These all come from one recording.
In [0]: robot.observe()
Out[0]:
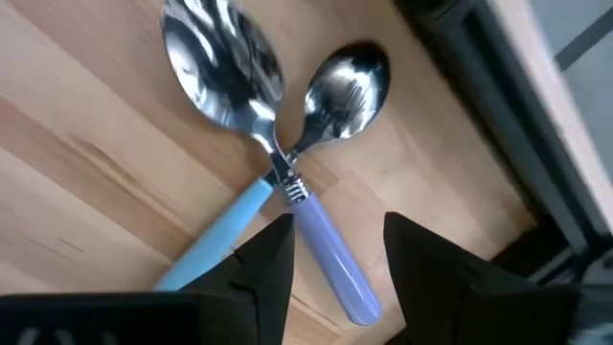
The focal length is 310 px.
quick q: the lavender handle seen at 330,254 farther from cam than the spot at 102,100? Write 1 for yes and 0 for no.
1
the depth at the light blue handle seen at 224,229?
13.0 cm.
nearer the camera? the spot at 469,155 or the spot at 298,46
The spot at 298,46.
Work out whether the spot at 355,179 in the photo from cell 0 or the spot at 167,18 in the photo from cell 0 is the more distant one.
The spot at 355,179 in the photo from cell 0.
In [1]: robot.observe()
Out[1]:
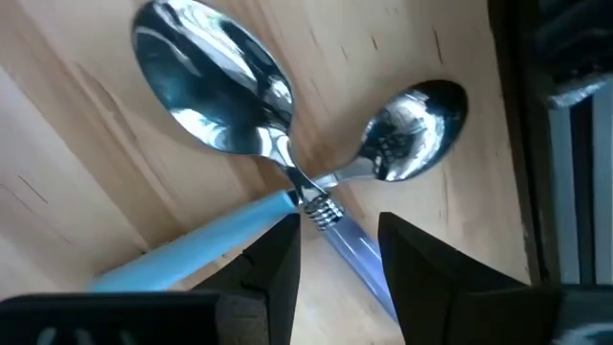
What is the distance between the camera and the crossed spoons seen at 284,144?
10.0 cm.
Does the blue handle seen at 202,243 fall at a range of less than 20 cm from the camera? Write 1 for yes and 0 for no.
1
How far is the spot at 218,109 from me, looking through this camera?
9.2 cm.
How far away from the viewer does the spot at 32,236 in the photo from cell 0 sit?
12.3 cm.
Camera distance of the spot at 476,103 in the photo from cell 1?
10.6 cm.
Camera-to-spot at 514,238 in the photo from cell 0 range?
16.3 cm.
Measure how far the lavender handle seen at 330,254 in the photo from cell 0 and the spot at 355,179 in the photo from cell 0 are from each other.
3.6 cm.
